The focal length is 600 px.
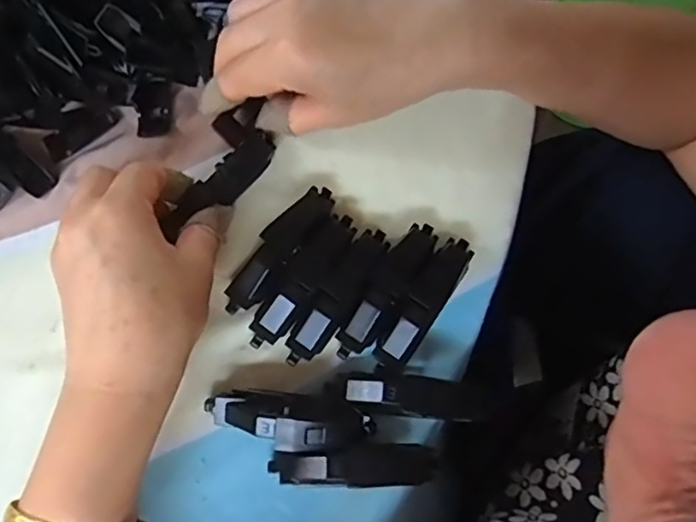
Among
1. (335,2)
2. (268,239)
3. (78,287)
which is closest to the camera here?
(78,287)

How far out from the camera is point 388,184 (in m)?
0.33

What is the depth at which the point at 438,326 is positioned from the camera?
31.3cm

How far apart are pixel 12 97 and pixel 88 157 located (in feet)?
0.19

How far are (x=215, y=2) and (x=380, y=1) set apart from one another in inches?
4.53

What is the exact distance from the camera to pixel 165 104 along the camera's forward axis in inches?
13.54

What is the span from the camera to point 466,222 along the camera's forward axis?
1.083 feet

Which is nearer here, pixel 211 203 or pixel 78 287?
pixel 78 287

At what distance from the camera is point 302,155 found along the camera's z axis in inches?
13.28

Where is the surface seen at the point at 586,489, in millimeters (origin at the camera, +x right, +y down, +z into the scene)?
(129, 123, 322)

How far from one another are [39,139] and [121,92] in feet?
0.17

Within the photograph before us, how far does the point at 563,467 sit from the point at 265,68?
0.27 m

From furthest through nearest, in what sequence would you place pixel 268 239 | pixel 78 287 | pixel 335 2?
pixel 268 239 → pixel 335 2 → pixel 78 287

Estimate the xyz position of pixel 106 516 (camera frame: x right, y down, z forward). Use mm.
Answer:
(-94, 99, 232)

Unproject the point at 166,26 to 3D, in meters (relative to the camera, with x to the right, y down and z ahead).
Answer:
(-0.102, -0.132, 0.337)

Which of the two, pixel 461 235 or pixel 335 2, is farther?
pixel 461 235

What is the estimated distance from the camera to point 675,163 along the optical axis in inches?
13.88

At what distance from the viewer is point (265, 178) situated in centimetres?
33.4

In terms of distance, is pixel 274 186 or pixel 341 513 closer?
pixel 341 513

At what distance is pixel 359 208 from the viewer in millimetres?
332

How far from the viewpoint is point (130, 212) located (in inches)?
10.20

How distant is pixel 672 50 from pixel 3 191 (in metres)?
0.36

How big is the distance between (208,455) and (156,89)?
0.675 feet
